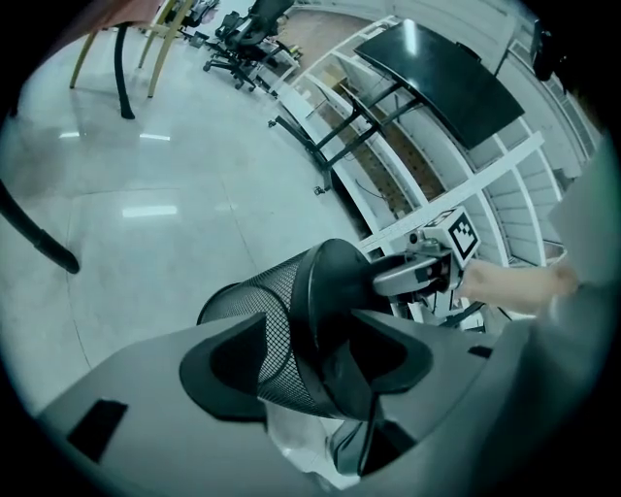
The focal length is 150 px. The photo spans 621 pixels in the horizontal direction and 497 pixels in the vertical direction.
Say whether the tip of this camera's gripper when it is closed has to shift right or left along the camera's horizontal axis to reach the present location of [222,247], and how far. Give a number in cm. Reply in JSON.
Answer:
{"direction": "left", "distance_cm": 21.7}

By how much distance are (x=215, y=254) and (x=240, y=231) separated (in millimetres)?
104

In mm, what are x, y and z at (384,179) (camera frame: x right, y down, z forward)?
(903, -777, 1528)

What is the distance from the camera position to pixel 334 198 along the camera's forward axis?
1.240 metres

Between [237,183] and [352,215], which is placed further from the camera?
[352,215]

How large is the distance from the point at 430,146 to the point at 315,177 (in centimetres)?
127.0

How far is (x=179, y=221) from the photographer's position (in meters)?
0.265

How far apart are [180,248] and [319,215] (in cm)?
69.6

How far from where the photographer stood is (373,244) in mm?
1123

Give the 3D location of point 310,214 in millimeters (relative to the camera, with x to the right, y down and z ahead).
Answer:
(8, -160, 749)

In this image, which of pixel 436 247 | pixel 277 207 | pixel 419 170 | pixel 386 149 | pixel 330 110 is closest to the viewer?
pixel 436 247

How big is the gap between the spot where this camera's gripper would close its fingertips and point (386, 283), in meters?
0.100

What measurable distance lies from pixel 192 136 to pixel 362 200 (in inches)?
50.50

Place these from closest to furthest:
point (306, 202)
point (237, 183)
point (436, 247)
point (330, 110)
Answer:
point (436, 247)
point (237, 183)
point (306, 202)
point (330, 110)

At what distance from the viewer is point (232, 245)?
35.1 centimetres

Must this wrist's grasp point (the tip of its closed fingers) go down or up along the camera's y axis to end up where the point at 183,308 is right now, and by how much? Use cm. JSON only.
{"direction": "down", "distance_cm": 6.5}

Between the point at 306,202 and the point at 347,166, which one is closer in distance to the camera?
the point at 306,202

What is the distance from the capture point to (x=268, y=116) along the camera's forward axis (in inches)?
43.01

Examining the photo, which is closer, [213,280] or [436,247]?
[436,247]

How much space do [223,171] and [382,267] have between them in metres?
0.544

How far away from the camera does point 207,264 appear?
28.1 centimetres

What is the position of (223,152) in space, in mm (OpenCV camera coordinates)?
(-328, -356, 464)

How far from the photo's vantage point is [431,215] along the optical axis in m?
0.864

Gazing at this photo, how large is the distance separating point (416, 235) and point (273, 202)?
0.499m

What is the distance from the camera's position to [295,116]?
1.266m

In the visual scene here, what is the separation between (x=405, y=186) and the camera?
1331 mm

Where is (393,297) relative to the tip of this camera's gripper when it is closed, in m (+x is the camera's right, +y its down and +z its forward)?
(0.128, 0.031, 0.096)
